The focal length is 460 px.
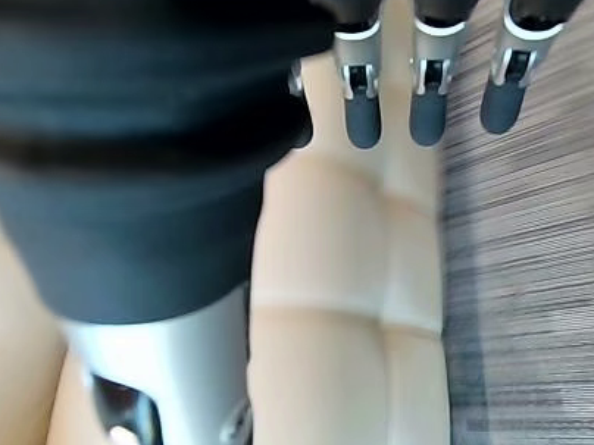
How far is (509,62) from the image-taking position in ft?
0.466

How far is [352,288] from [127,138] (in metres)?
0.481

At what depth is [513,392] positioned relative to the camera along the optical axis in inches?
23.99

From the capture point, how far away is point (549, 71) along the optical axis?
0.706 meters

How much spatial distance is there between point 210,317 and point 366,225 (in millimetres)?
511

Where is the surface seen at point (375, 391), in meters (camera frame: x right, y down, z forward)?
(0.088, 0.189, 0.509)

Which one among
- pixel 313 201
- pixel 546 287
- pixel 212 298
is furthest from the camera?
pixel 546 287

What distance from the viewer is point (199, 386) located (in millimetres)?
74

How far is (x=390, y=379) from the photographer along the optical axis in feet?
1.766

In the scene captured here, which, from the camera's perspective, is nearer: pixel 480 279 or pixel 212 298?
pixel 212 298

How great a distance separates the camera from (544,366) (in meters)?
0.594

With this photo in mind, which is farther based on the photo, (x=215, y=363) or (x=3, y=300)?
(x=3, y=300)

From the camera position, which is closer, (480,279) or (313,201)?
(313,201)

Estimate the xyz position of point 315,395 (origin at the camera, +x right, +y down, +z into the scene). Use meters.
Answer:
(0.018, 0.169, 0.447)

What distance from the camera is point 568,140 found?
0.656 meters

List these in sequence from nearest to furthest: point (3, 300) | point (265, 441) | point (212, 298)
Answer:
1. point (212, 298)
2. point (265, 441)
3. point (3, 300)

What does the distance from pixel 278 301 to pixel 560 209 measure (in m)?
0.442

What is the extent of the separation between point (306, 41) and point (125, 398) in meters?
0.059

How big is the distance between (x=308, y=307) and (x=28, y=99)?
0.433 metres

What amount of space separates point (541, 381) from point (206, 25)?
2.231 feet

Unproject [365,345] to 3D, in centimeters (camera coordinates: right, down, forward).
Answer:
(7.8, 14.0, 51.6)

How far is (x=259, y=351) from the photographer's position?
1.446 feet

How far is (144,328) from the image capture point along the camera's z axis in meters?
0.063
